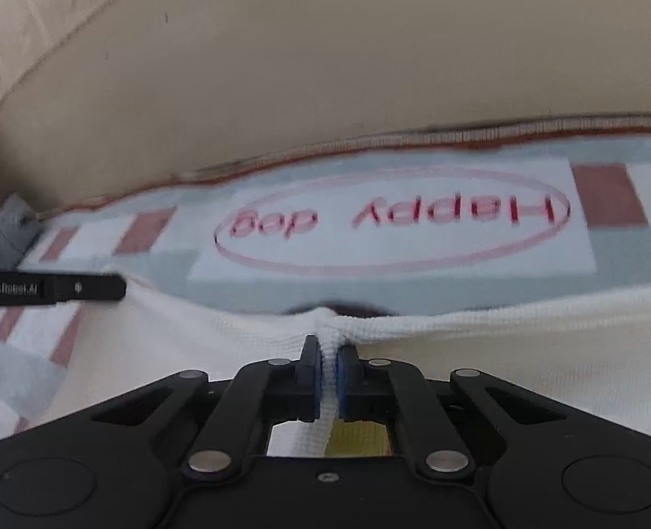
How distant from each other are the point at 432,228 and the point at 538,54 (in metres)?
0.18

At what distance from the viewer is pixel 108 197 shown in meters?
0.50

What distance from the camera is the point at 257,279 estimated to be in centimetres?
27.5

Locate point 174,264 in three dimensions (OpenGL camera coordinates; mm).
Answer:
(-131, 0, -329)

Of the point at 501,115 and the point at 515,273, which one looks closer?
the point at 515,273

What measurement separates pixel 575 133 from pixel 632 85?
83 mm

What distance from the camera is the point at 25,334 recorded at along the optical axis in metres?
0.36

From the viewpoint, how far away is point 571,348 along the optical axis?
0.14 m

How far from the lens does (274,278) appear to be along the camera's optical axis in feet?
0.88

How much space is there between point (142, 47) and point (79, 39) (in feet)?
0.29

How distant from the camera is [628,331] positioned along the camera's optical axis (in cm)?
13.2

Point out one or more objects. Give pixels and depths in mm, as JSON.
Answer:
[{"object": "white garment", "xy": [522, 366], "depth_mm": 139}]

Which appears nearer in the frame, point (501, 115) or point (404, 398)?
point (404, 398)

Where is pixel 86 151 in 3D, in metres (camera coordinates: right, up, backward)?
(-0.315, 0.147, -0.441)

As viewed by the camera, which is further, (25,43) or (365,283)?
(25,43)

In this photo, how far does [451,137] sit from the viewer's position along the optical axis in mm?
305

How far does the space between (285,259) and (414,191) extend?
10.4cm

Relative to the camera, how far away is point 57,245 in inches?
18.64
